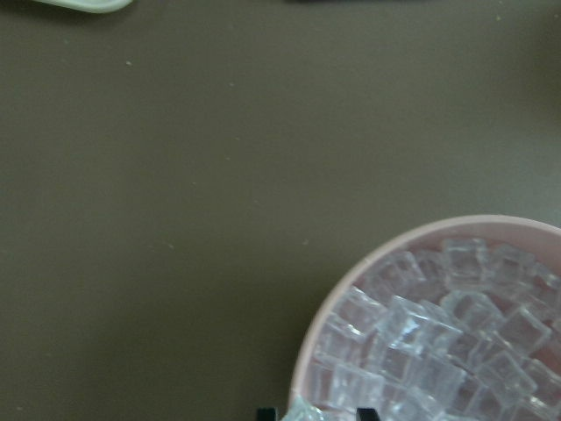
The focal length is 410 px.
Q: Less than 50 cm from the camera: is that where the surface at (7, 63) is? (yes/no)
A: yes
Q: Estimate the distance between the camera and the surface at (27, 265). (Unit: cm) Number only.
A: 27.7
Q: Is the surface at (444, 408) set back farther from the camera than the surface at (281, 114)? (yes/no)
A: no
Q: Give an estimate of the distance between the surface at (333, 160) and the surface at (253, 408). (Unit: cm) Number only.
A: 18.1
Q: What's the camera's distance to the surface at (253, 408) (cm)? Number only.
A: 27.6
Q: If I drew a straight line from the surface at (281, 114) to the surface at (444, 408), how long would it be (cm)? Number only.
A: 21.3
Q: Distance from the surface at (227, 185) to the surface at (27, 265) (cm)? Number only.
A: 14.7
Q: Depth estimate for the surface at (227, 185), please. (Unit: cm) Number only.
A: 28.7
